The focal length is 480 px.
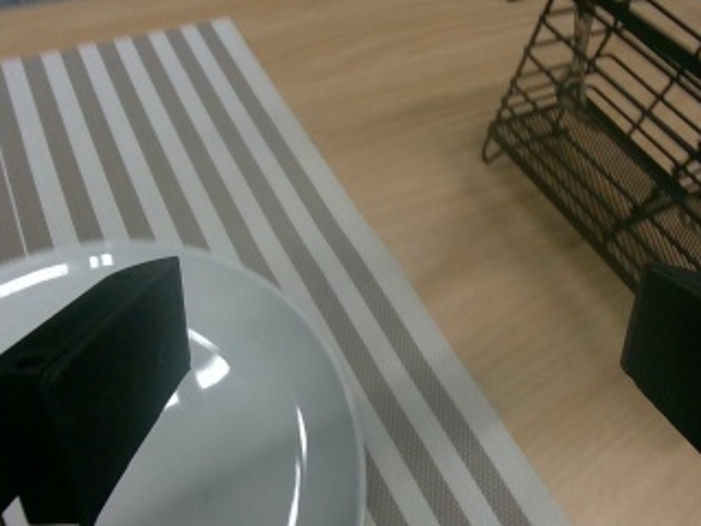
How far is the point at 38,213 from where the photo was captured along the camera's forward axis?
247 mm

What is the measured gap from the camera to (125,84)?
30.5 centimetres

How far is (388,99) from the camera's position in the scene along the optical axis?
0.33 meters

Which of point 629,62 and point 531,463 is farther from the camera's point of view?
point 629,62

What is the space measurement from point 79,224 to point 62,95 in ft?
0.34

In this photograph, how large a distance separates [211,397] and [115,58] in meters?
0.24

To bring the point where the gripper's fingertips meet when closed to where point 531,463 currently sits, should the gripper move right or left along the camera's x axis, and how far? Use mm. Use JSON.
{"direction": "right", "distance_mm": 67}

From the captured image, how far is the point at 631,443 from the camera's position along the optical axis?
0.703 ft

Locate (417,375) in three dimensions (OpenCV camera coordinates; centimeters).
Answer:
(3.1, 5.3, 22.1)

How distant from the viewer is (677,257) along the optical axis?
0.27m

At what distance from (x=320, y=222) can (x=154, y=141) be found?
0.368 ft

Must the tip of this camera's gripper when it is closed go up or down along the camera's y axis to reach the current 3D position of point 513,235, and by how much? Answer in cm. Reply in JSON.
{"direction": "up", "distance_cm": 2.3}

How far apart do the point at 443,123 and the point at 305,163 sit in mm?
101

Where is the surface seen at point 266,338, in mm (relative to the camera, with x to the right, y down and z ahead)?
(-37, 34, 212)

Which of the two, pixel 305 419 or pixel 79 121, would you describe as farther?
pixel 79 121

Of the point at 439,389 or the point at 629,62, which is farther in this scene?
the point at 629,62

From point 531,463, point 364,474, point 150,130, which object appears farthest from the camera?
point 150,130

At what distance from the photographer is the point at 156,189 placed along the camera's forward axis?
26.3 cm

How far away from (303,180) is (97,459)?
224 millimetres

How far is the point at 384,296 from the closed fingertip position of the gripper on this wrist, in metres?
0.13

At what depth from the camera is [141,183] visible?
0.26m

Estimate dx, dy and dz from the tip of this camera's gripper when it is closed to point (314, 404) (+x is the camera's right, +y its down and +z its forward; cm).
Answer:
(-2.7, 5.1, 8.4)

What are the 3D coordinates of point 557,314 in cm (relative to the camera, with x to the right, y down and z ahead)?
(10.9, 2.7, 24.7)

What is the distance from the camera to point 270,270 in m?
0.24

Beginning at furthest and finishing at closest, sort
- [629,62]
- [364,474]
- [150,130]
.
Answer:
[629,62] → [150,130] → [364,474]

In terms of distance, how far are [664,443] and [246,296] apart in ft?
0.67

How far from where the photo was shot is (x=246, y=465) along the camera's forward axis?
0.625 feet
